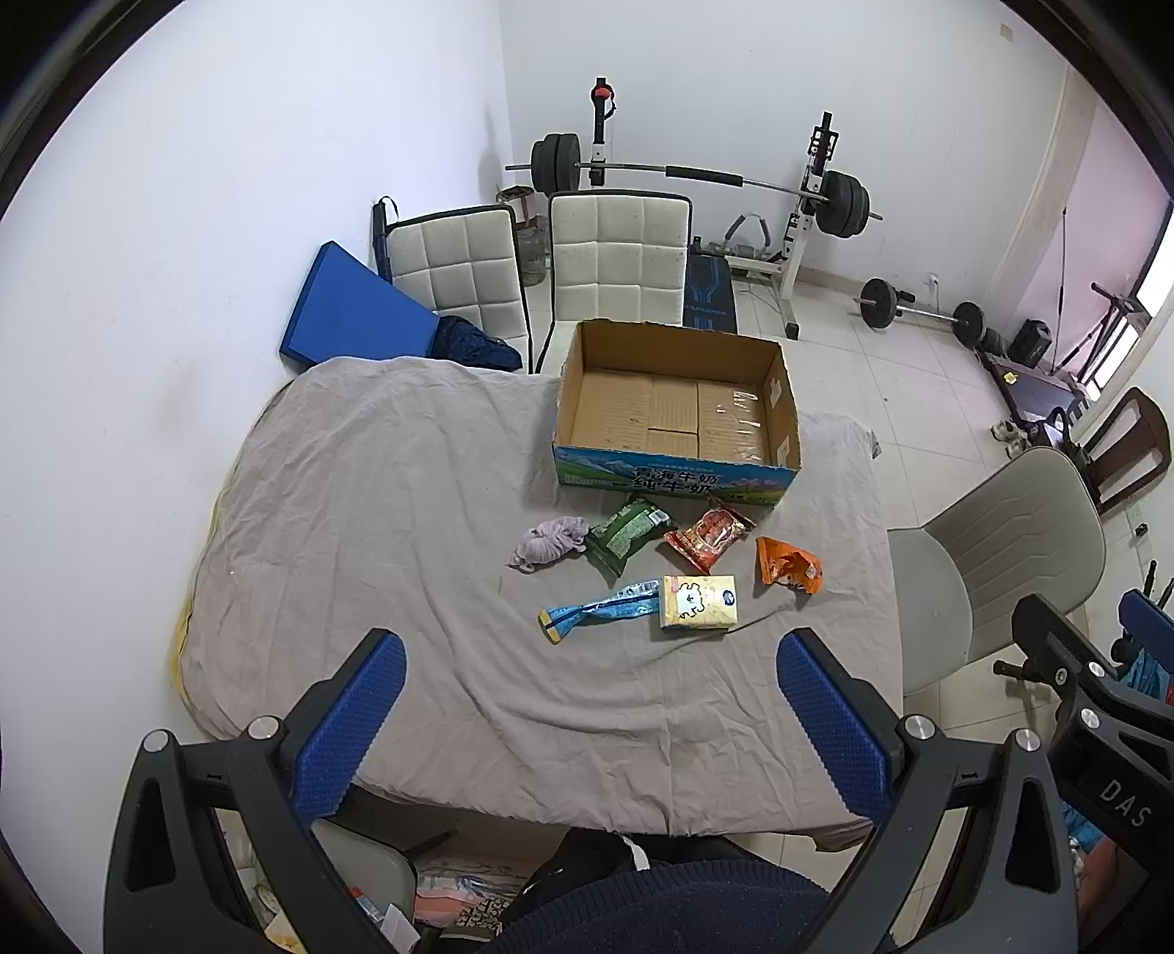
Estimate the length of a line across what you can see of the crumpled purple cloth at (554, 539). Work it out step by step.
Real size ≈ 11.9 cm
Edge pixels: (510, 558), (589, 525)
Apparent size = √((589 - 510)² + (558 - 525)²) = 86 px
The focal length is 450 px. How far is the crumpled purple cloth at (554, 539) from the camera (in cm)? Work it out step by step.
Depth = focal length × real size / apparent size = 450 × 11.9 / 86 = 62.3 cm
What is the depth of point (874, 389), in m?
1.796
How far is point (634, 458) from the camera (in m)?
0.582
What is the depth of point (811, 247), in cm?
205.0
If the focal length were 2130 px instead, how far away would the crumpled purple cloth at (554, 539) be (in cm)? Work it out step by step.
Depth = focal length × real size / apparent size = 2130 × 11.9 / 86 = 294.7 cm
